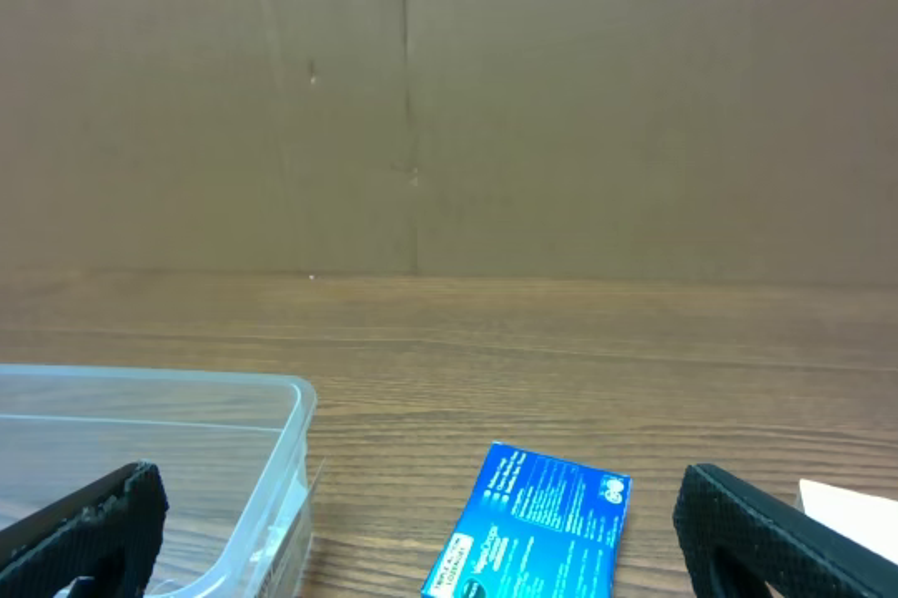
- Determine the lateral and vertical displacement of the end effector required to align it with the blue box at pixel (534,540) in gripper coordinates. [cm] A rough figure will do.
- Aligning the claw with the blue box at pixel (534,540) in the gripper's frame takes 6 centimetres right and 15 centimetres down.
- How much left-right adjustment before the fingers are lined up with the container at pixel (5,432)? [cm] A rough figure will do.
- Centering the tool tip on the container at pixel (5,432) calls for a sideways translation of 25 centimetres left.
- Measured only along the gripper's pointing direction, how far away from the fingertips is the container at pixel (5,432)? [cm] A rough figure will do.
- The approach-axis offset between the TCP and the container at pixel (5,432) is 19 centimetres.
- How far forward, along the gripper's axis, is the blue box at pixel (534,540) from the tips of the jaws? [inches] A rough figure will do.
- The gripper's remaining advance to be level with the blue box at pixel (534,540) is 5 inches.
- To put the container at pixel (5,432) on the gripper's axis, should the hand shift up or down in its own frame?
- To aim directly at the container at pixel (5,432), the end effector must shift, in its own frame, down.
